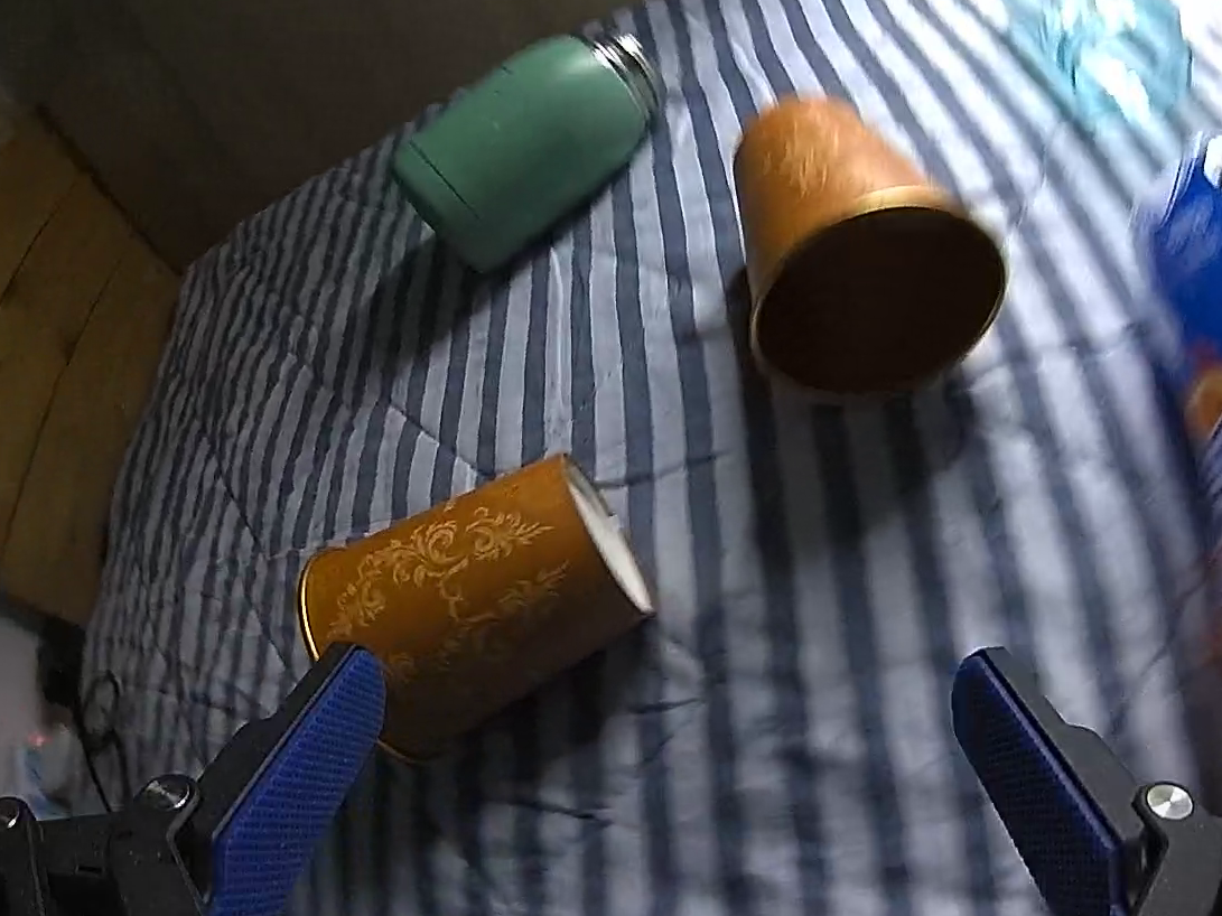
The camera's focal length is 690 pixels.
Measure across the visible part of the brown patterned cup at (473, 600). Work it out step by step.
True size: about 5.8 cm
Edge pixels: (418, 515), (530, 688)
Apparent size = sqrt((530 - 418)^2 + (688 - 515)^2) = 206 px
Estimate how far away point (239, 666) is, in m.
0.28
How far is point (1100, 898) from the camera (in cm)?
5.5
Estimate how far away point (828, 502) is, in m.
0.20
